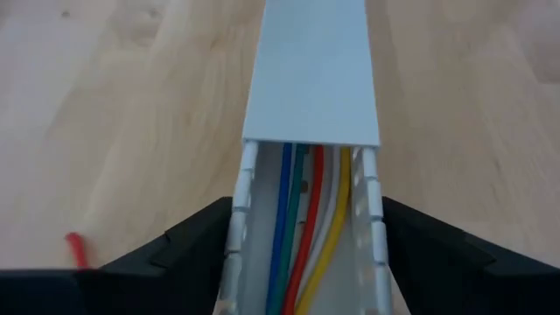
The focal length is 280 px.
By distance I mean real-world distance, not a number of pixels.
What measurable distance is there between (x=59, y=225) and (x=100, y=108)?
0.074 meters

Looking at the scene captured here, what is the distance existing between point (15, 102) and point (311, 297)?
8.45 inches

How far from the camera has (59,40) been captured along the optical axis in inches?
8.22

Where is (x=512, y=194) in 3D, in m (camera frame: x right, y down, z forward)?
(0.119, 0.018, 0.144)

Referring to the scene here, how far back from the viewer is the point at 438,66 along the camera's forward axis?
0.190m

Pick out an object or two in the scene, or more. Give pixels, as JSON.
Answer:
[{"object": "cables", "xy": [308, 228]}]

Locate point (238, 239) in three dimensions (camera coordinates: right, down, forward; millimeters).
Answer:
(-14, 25, 89)

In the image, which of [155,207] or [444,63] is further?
[444,63]

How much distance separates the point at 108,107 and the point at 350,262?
0.167 metres

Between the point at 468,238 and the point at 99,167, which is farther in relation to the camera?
the point at 99,167

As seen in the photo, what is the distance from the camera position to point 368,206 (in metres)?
0.095

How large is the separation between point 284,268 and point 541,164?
0.150m

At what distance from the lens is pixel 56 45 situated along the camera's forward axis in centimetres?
20.6

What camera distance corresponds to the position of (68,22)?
0.220 m

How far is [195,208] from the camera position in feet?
0.470

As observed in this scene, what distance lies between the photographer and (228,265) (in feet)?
0.280

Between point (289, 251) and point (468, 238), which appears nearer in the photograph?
point (468, 238)

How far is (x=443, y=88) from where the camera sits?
18.0 cm
